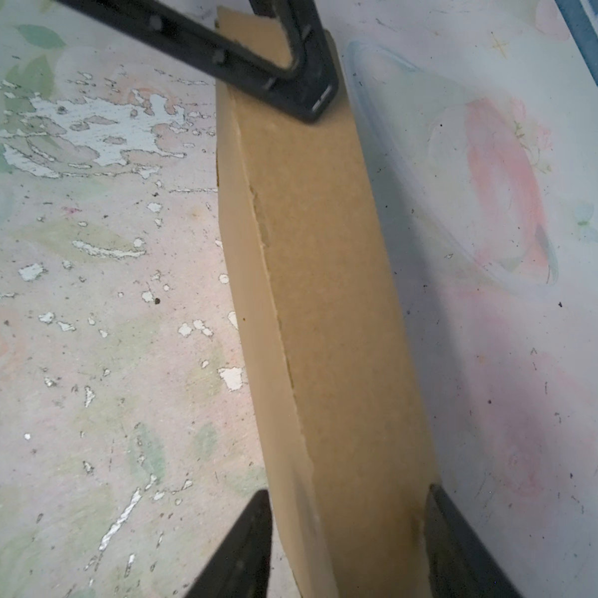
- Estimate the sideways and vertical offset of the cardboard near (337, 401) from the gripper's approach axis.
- Left: 0.1 cm, then up: 2.4 cm
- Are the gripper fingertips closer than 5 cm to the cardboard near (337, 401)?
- Yes
